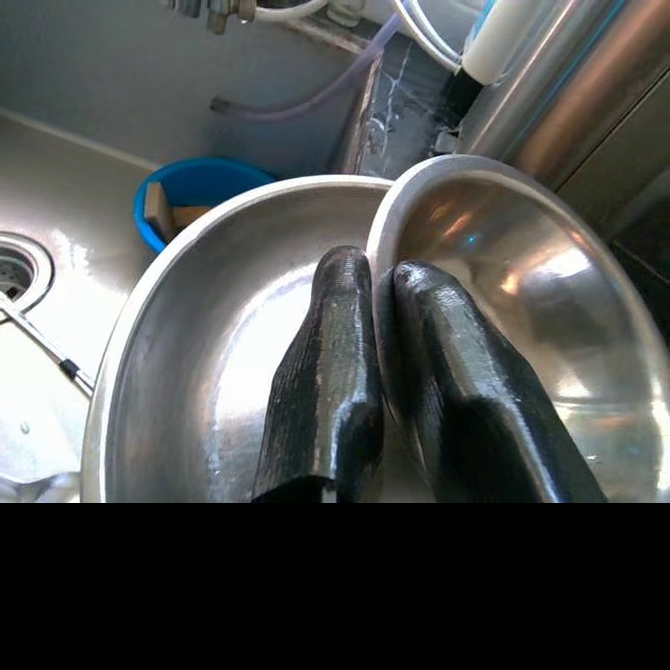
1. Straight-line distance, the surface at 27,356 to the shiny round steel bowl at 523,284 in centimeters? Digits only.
37.4
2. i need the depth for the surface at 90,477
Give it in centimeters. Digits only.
8.1
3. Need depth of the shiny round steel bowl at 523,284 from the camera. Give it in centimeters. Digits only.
16.7
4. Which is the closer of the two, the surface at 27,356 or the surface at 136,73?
surface at 27,356
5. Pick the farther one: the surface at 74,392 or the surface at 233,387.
surface at 74,392
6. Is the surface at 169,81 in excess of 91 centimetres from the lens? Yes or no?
No
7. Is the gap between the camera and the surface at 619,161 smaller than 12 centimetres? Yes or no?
No
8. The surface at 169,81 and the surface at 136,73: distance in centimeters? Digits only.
3.5
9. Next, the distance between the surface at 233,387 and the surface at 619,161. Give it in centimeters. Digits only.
19.4
